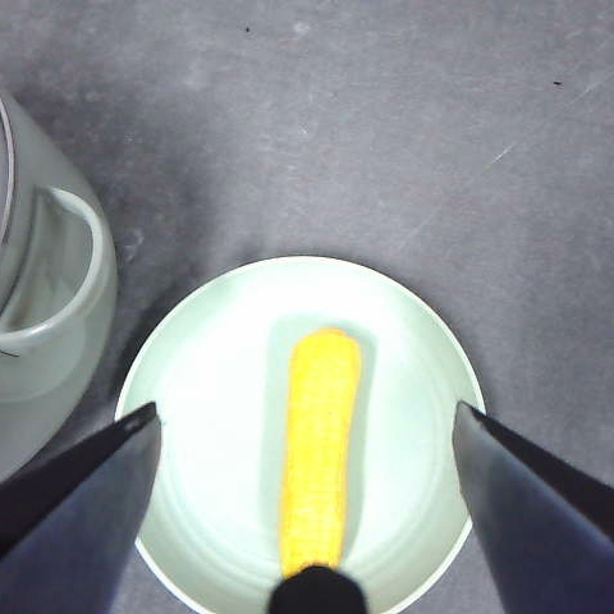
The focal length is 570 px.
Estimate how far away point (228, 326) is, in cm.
34.3
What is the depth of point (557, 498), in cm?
8.9
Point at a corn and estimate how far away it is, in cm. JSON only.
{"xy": [325, 367], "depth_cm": 30.2}
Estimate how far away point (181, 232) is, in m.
0.38
